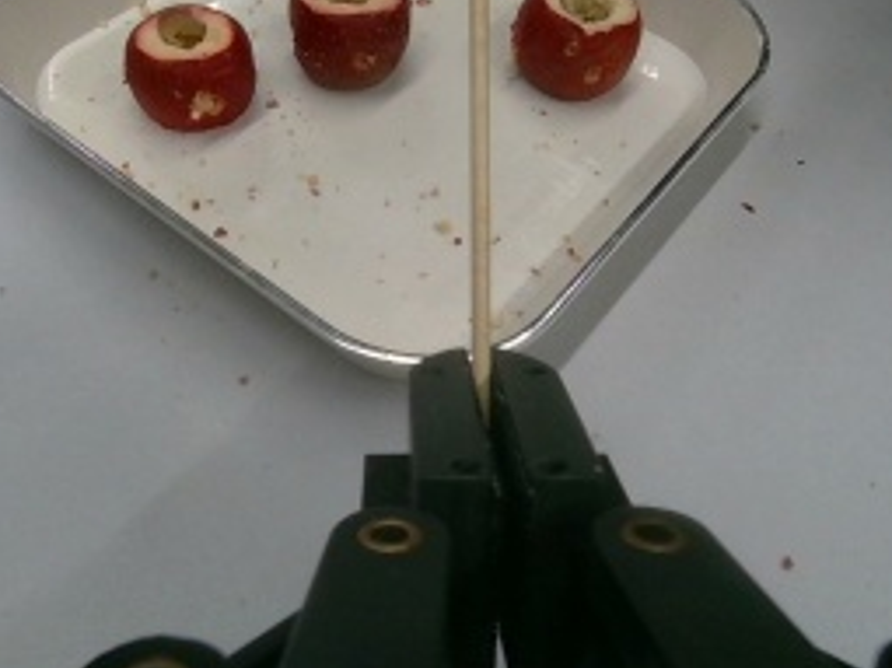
- Given a 4 cm finger opening, is the cored red fruit at (190, 54) narrow enough? (yes/no)
= yes
- The location of the cored red fruit at (190, 54): how do I move the tray at (313, 194) there, using the camera's left/right, up/down and forward/back? Give it in centimetres.
= 2.6 to the left; 2.9 up; 0.6 back
